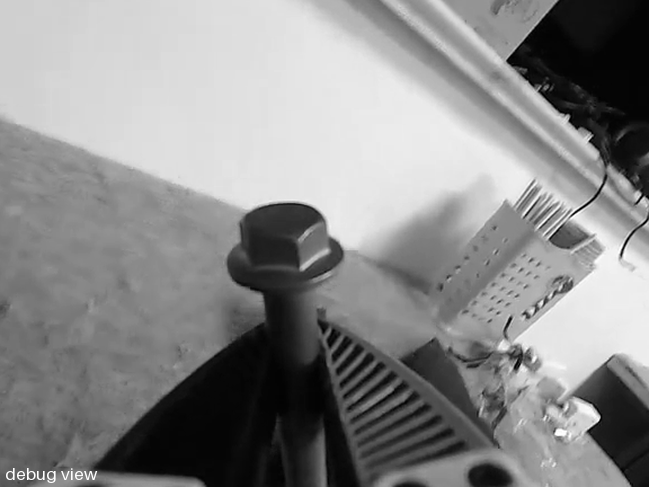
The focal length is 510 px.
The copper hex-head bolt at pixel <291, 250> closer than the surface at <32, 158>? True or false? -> true
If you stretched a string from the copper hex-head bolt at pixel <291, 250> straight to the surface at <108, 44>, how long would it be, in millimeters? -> 365 millimeters
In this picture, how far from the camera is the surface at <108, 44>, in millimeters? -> 385 millimeters
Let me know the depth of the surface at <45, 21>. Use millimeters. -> 361 millimeters
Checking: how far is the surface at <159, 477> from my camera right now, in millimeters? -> 80 millimeters
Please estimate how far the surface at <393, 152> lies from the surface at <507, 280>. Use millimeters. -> 188 millimeters
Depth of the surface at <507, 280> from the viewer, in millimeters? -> 562 millimeters
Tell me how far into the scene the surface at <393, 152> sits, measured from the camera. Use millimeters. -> 551 millimeters
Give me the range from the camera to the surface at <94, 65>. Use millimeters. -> 390 millimeters
